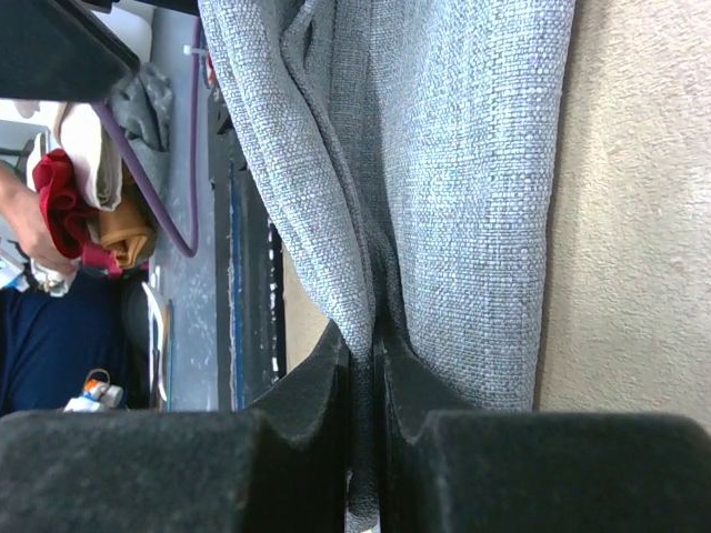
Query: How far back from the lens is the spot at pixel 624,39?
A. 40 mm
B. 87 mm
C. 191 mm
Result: B. 87 mm
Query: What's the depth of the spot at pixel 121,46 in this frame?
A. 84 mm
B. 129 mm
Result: B. 129 mm
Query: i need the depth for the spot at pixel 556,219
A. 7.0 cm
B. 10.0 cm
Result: B. 10.0 cm
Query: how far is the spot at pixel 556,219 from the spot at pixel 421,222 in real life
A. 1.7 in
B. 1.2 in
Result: B. 1.2 in
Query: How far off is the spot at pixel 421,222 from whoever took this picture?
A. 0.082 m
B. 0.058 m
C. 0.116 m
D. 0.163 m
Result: C. 0.116 m
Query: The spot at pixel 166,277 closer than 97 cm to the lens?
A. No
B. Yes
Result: B. Yes
